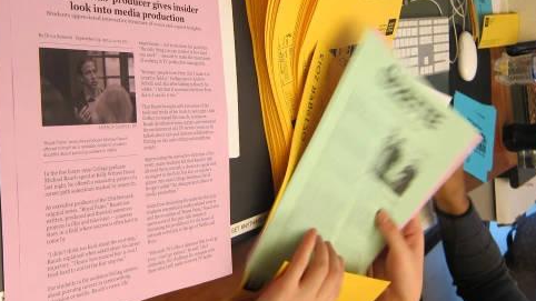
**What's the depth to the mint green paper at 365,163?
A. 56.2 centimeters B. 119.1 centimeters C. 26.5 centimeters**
A. 56.2 centimeters

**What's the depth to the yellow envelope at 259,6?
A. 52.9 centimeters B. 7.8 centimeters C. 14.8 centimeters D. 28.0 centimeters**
A. 52.9 centimeters

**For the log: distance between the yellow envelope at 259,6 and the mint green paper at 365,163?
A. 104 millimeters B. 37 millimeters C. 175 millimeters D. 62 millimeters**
C. 175 millimeters

